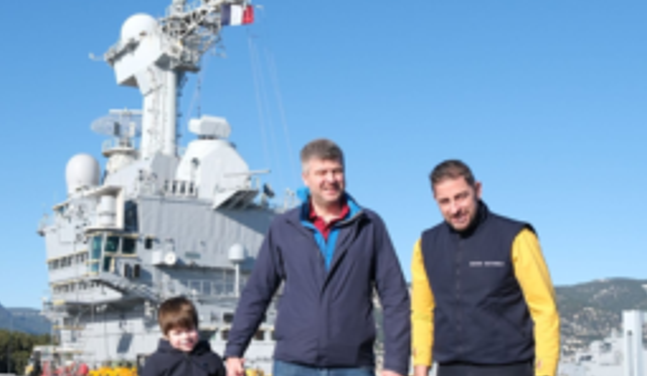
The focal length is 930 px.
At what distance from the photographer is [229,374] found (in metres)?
4.86

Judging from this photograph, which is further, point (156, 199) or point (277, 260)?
point (156, 199)

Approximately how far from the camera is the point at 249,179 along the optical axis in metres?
57.2

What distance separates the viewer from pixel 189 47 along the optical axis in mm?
62939

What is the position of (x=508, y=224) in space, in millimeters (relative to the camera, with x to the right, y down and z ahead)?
(881, 182, 4639)

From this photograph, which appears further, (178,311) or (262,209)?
(262,209)

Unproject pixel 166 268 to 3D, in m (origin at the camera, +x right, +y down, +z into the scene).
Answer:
(-9.50, 4.81, 55.36)

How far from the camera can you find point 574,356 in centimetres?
6365

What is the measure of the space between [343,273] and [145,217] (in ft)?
169

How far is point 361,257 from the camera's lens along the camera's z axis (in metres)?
5.02

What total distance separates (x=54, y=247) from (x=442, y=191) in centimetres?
6275

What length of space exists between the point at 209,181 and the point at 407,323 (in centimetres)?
5386

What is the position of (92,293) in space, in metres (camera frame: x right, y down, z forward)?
(-14.75, 6.71, 58.13)

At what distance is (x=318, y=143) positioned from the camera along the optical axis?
16.6 feet

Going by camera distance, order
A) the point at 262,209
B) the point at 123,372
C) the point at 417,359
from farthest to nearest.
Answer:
the point at 262,209, the point at 123,372, the point at 417,359

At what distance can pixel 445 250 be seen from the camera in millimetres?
4725

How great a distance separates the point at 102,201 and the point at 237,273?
9.11 metres

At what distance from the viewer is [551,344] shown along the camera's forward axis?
171 inches

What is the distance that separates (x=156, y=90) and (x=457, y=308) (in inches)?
2360

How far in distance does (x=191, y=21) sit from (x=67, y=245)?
17365 millimetres

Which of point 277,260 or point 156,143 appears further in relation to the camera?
point 156,143

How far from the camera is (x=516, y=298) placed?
4.55m

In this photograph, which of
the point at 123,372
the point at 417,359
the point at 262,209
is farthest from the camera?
the point at 262,209
